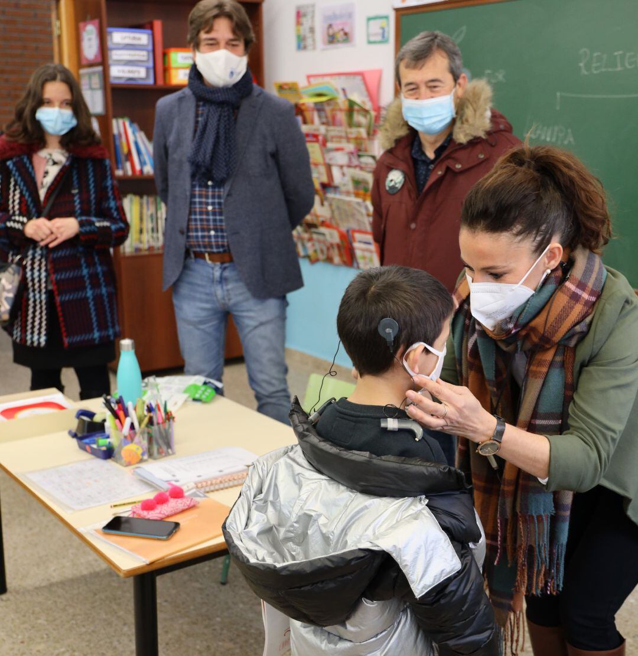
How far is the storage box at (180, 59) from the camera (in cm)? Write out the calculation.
Edge pixels: (164, 58), (192, 58)
True size ≈ 16.3 cm
Size in the image = 192 − 164 = 28 px
Focal length ≈ 810 px
Depth = focal length × true size ÷ size in the image = 810 × 16.3 ÷ 28 = 471.5 cm
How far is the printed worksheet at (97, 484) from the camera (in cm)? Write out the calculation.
Edge pixels: (25, 475), (154, 490)
True size ≈ 30.6 cm
Size in the image = √((154 − 25)² + (490 − 475)²) = 130 px
Depth = focal length × true size ÷ size in the image = 810 × 30.6 ÷ 130 = 190.7 cm
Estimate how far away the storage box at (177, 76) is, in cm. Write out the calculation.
Edge pixels: (164, 76), (188, 76)
True size ≈ 13.6 cm
Size in the image = 188 − 164 = 24 px
Depth = focal length × true size ÷ size in the image = 810 × 13.6 ÷ 24 = 459.0 cm
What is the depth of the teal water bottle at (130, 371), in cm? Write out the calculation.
Edge pixels: (128, 338), (128, 403)
True size ≈ 18.5 cm
Size in the image = 403 − 338 = 65 px
Depth = focal length × true size ÷ size in the image = 810 × 18.5 ÷ 65 = 230.5 cm
